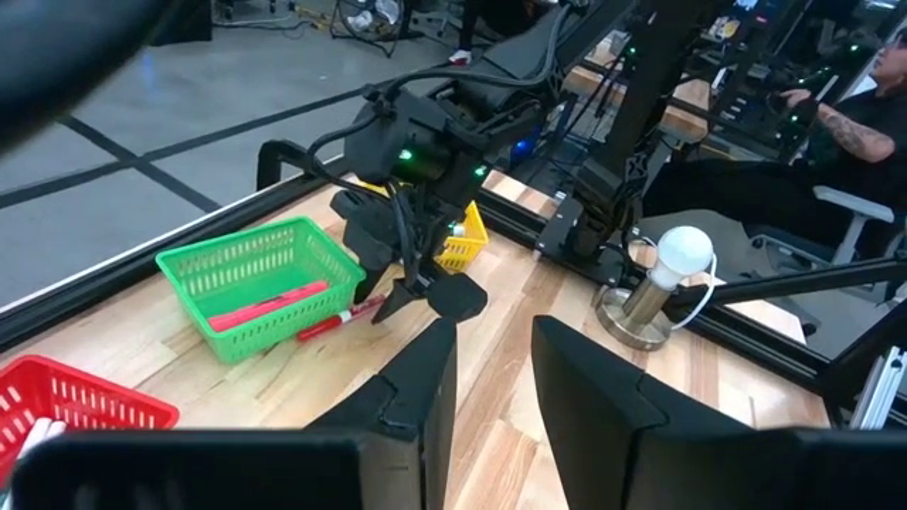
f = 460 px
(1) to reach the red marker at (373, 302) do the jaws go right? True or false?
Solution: False
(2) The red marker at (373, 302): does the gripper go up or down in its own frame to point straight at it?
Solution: Down
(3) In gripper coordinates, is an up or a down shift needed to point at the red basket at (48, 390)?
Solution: Down
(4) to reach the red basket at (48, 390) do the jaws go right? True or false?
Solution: False
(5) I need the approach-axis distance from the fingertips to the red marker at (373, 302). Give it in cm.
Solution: Approx. 35.2 cm
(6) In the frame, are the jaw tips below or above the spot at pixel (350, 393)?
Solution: Above
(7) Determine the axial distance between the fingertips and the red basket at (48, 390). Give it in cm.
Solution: Approx. 16.0 cm
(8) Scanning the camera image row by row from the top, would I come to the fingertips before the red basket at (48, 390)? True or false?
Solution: True
